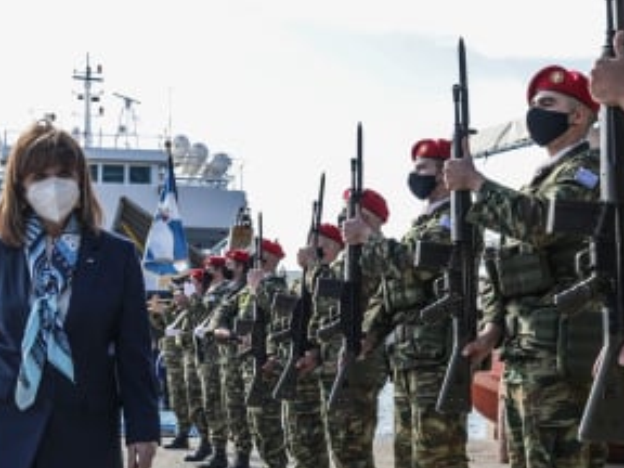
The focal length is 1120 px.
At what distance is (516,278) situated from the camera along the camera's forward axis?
3.90 meters

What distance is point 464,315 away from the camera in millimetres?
4407

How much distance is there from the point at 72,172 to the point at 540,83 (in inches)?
69.4

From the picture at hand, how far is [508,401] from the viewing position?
3.86 m

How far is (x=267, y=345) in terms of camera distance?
27.2 ft

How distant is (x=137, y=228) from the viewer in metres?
23.0

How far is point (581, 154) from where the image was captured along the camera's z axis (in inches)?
151

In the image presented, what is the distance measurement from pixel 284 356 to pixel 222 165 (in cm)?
2278

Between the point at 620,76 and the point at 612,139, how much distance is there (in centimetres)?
40

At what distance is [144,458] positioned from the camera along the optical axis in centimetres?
315

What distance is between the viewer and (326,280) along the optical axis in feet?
19.1

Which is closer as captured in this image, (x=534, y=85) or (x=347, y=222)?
(x=534, y=85)

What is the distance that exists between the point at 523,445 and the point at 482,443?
39.0 ft

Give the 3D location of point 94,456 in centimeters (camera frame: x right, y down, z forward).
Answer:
(-59, 60, 300)

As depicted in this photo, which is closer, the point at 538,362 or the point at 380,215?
the point at 538,362

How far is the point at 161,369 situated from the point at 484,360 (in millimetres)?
13677

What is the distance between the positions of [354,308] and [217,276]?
6.35 m

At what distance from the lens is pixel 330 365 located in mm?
6501

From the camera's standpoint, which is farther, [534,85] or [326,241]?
[326,241]

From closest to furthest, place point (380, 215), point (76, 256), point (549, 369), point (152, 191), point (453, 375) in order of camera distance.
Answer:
1. point (76, 256)
2. point (549, 369)
3. point (453, 375)
4. point (380, 215)
5. point (152, 191)

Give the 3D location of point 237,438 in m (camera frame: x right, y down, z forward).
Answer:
(-0.66, 1.81, 9.85)

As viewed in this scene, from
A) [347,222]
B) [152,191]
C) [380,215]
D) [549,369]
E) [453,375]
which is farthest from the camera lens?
[152,191]

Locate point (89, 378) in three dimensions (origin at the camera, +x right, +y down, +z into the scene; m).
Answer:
(-0.61, 0.39, 3.03)
